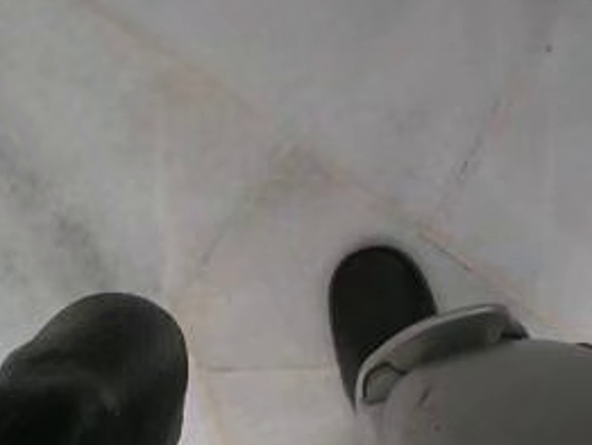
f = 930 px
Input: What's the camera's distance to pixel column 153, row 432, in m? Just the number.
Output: 0.090
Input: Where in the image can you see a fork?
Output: Not visible
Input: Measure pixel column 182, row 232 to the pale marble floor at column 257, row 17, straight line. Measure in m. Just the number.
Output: 0.139
